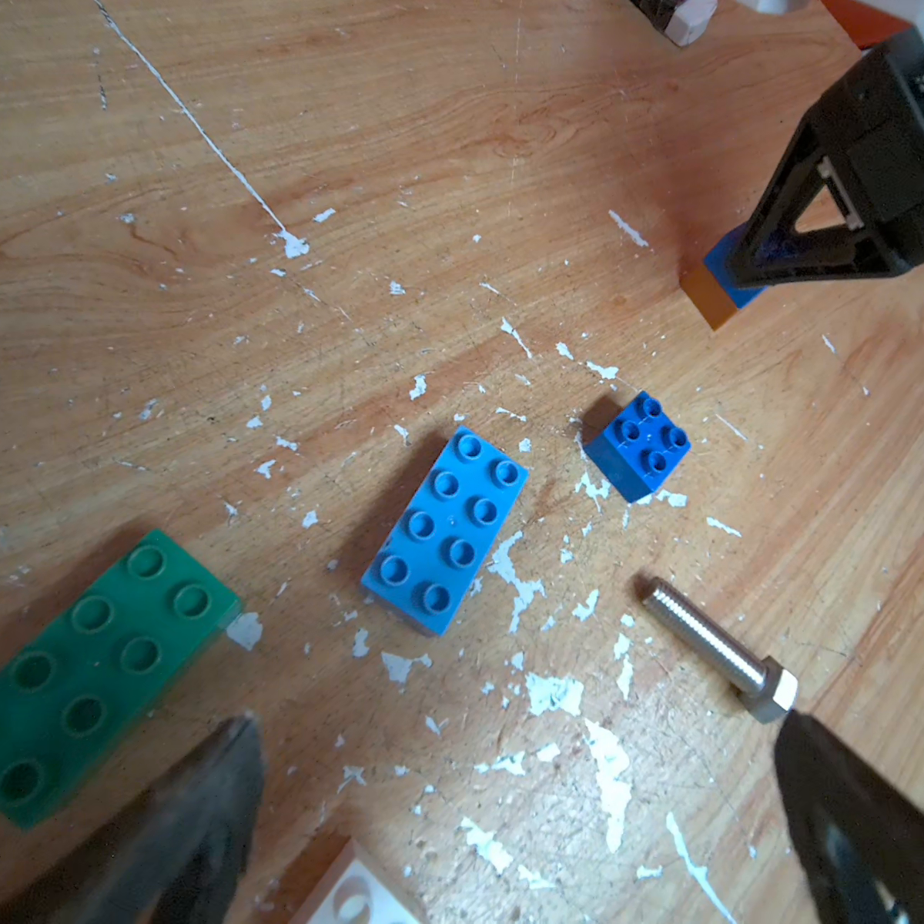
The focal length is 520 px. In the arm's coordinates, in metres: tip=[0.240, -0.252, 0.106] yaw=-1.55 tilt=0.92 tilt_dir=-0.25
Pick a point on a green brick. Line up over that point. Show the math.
Green brick: at (29, 736)
Going straight down, the gripper lands at: (422, 715)
Gap right in the picture: about -0.101 m
Gap up in the picture: about -0.002 m
Picture right, in the arm's axes = (cos(yaw), sin(yaw)) = (cos(-1.55), sin(-1.55)) = (0.021, -1.000)
Picture up, in the arm's axes = (-sin(yaw), cos(yaw)) = (1.000, 0.021)
Move = gap right * picture right + gap up * picture up = -0.101 * (0.021, -1.000) + (-0.002) * (1.000, 0.021) = (-0.004, 0.101) m
Target = tip + move = (0.240, -0.252) + (-0.004, 0.101) = (0.236, -0.151) m
Length of the move = sqrt((-0.004)^2 + 0.101^2) = 0.101 m
Already lined up (within 0.02 m)? 0.101 >= 0.02, so no
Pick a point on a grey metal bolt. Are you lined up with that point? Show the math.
Grey metal bolt: at (763, 681)
Going straight down, the gripper lands at: (422, 715)
Gap right in the picture: about 0.129 m
Gap up in the picture: about 0.008 m
Picture right, in the arm's axes = (cos(yaw), sin(yaw)) = (cos(-1.55), sin(-1.55)) = (0.021, -1.000)
Picture up, in the arm's axes = (-sin(yaw), cos(yaw)) = (1.000, 0.021)
Move = gap right * picture right + gap up * picture up = 0.129 * (0.021, -1.000) + 0.008 * (1.000, 0.021) = (0.011, -0.129) m
Target = tip + move = (0.240, -0.252) + (0.011, -0.129) = (0.251, -0.381) m
Length of the move = sqrt(0.011^2 + (-0.129)^2) = 0.129 m
Lined up (within 0.02 m)? 0.129 >= 0.02, so no
